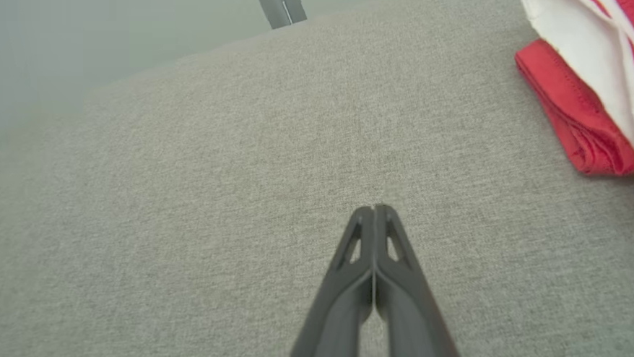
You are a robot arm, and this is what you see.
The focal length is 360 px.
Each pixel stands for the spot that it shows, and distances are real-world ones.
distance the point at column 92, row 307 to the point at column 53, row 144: 230 mm.
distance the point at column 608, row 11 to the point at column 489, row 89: 65 mm.
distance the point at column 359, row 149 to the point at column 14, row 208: 276 mm.
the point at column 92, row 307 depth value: 195 mm.
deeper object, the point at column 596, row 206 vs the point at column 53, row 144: The point at column 53, row 144.
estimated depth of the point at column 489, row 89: 198 mm.
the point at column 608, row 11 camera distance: 148 mm.
